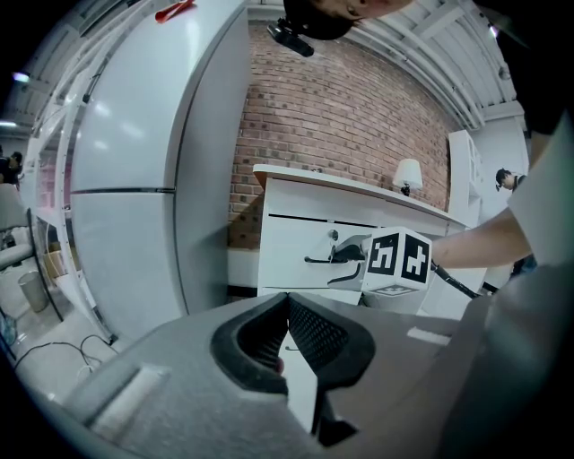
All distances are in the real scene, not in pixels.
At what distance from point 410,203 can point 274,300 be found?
16.24 inches

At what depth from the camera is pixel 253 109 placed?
694 millimetres

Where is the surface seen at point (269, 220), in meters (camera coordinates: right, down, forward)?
(-0.038, -0.017, 0.301)

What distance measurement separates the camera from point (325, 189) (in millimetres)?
303

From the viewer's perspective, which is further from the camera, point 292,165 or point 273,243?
point 292,165

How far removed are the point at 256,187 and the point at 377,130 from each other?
104.0 centimetres

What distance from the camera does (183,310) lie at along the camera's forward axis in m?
0.28

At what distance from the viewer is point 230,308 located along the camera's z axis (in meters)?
0.08

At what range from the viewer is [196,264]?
0.39 metres

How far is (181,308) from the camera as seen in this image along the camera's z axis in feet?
0.90

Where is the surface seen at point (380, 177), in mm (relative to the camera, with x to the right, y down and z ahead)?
(731, -400, 895)

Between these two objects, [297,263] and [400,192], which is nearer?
[297,263]

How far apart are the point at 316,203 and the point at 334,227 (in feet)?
0.24

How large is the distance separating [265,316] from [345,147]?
1.06 meters

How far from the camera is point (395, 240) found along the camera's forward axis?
0.454ft

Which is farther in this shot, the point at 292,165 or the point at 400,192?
the point at 400,192

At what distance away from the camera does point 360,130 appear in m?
0.80

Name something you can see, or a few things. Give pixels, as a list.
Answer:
- tall grey cabinet [134,180]
